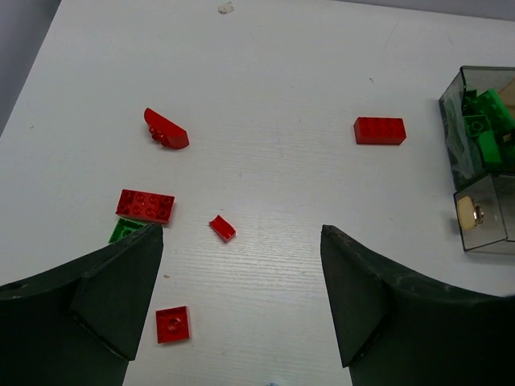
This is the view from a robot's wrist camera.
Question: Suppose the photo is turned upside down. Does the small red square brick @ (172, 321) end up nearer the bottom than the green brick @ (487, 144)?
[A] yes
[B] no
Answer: B

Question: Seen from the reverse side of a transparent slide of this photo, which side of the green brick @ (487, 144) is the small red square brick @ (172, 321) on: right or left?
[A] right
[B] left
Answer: A

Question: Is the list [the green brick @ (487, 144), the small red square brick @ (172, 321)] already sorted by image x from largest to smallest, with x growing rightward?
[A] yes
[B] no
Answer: A

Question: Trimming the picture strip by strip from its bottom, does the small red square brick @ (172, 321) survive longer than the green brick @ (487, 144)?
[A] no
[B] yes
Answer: A

